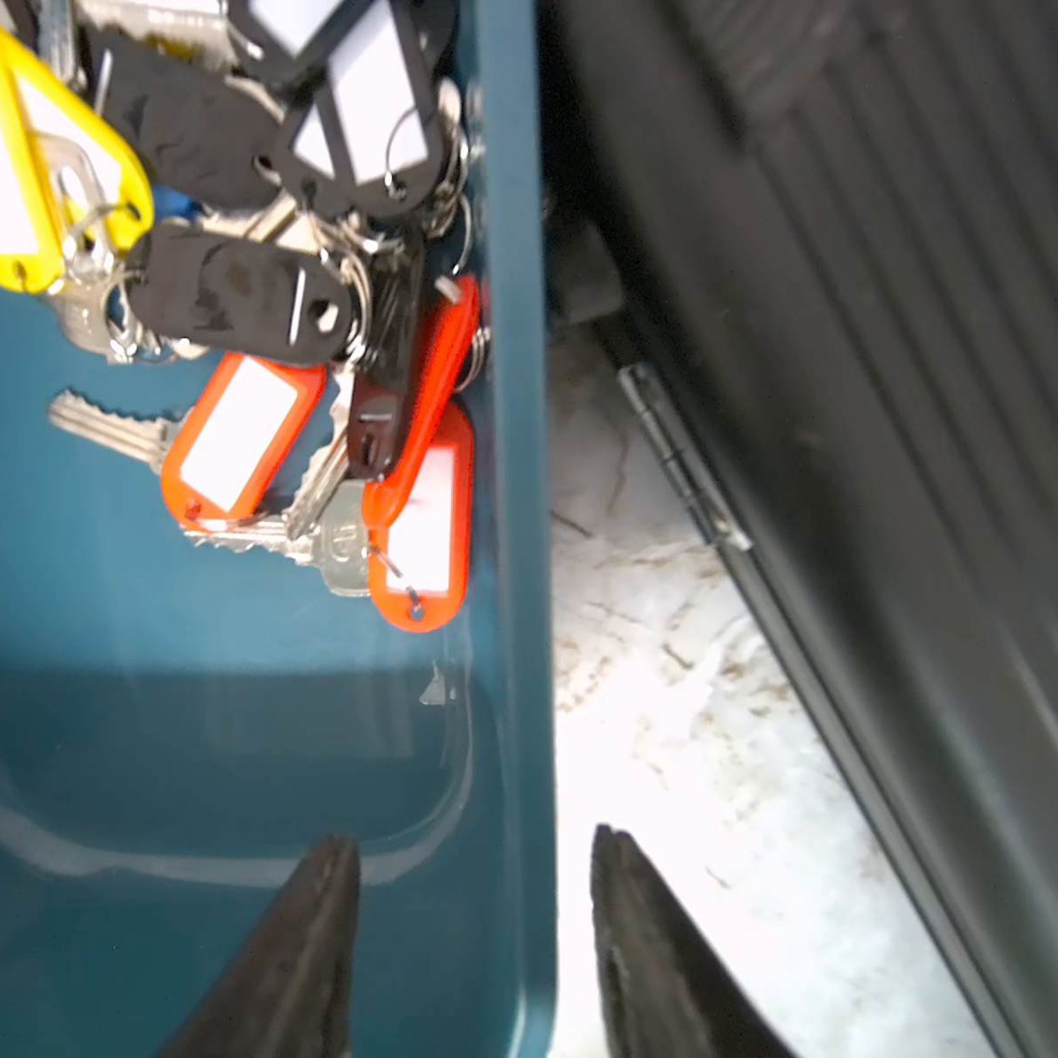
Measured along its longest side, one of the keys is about 49mm.
